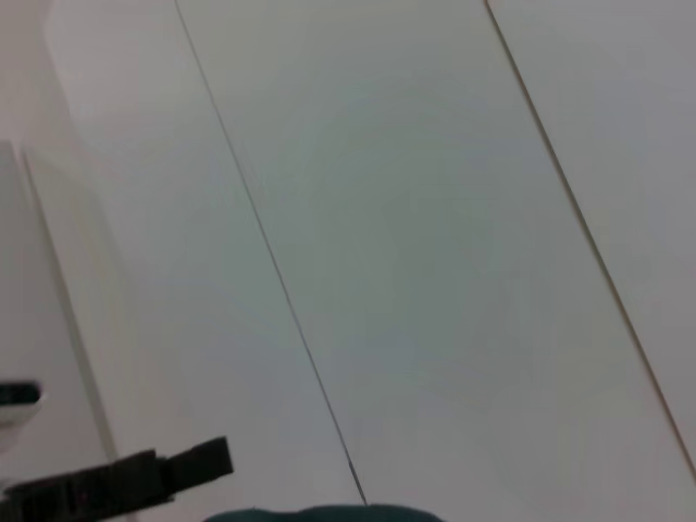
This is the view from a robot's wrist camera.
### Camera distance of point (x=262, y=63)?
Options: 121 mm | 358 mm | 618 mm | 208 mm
618 mm

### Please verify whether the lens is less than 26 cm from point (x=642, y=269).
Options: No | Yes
No

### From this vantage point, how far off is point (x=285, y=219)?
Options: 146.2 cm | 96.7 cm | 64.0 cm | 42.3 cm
64.0 cm

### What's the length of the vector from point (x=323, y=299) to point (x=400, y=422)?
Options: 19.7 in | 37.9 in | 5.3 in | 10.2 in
5.3 in

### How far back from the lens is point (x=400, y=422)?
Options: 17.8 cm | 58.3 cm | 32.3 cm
58.3 cm

